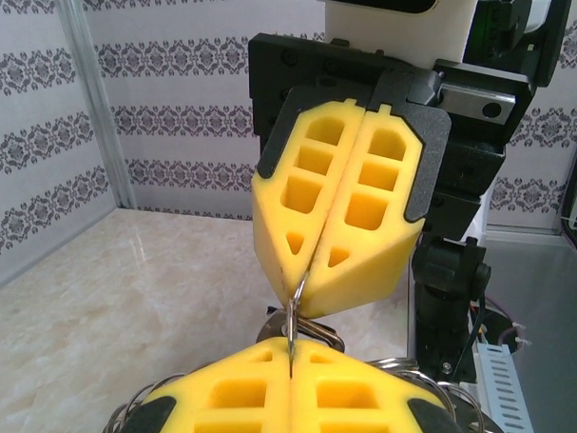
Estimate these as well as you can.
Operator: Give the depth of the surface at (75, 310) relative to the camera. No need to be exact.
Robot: 60 centimetres.
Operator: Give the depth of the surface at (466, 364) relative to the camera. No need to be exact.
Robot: 46 centimetres.
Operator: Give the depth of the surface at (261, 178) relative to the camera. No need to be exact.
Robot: 11 centimetres.
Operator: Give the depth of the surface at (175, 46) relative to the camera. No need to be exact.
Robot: 78 centimetres.
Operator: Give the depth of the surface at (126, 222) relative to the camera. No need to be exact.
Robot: 87 centimetres.
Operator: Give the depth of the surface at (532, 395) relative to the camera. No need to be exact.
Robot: 43 centimetres.
